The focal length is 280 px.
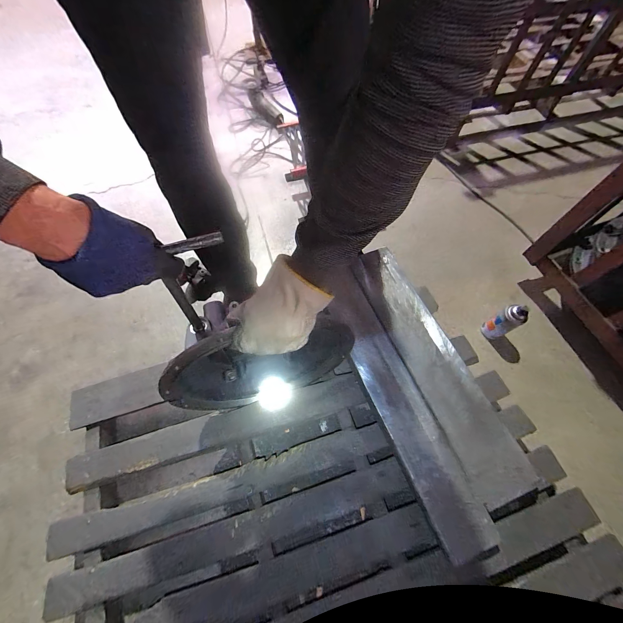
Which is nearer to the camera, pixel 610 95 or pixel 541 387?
pixel 541 387

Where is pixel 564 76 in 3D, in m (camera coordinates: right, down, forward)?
(1.218, -1.130, 1.338)

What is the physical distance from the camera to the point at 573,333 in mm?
838

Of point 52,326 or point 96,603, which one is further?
point 52,326

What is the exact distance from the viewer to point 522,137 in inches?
52.14

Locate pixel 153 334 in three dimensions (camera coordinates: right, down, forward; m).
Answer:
(-0.496, 0.072, 0.872)

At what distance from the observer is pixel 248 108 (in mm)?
1361

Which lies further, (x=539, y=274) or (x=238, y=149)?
(x=238, y=149)

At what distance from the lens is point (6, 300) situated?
90.3 cm

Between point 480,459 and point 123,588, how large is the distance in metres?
0.775

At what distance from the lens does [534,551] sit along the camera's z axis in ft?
1.875

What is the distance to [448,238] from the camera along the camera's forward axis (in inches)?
41.67

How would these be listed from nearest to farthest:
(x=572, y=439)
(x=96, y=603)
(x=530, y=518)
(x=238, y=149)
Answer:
1. (x=96, y=603)
2. (x=530, y=518)
3. (x=572, y=439)
4. (x=238, y=149)

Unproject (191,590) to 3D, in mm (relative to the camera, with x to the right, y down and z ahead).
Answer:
(-248, 575, 573)

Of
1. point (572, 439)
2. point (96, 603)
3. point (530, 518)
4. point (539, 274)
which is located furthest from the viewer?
point (539, 274)

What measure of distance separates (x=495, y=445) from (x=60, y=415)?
3.638ft

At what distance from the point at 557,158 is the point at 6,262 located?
2.183 m

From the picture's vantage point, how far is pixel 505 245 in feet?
3.228

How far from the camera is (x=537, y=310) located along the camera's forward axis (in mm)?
906

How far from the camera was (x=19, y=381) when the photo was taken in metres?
0.803

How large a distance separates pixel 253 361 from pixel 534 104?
1900 mm

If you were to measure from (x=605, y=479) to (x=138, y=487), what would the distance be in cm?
117.3

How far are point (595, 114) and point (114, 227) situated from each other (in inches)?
98.93
